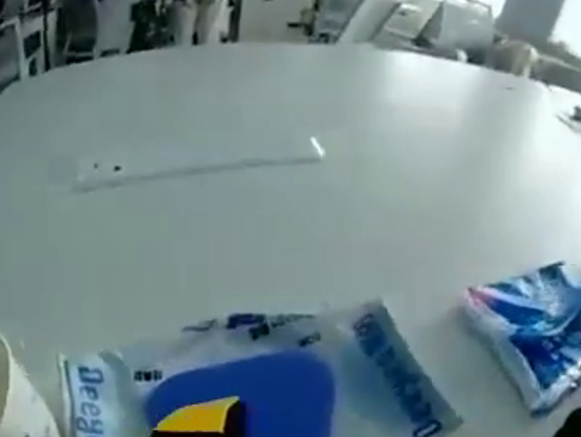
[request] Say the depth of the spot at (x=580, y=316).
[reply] approx. 21.9 cm
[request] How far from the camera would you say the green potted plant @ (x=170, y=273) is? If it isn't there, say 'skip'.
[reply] skip
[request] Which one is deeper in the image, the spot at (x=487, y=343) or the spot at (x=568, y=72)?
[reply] the spot at (x=568, y=72)
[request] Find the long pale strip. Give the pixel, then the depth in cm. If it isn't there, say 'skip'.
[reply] (x=197, y=161), 38.8 cm
